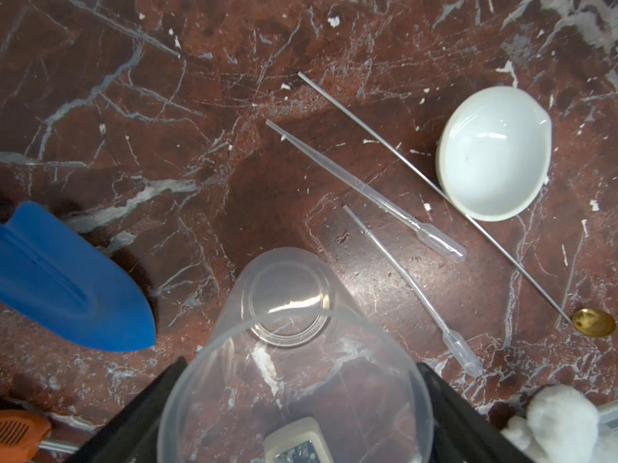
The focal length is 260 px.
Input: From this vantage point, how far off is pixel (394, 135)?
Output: approximately 6.2 in
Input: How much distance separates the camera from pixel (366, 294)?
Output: approximately 6.7 in
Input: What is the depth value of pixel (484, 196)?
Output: approximately 6.0 in
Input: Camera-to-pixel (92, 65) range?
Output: approximately 5.2 in
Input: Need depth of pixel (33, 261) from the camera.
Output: approximately 5.3 in
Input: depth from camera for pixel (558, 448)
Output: approximately 6.3 in
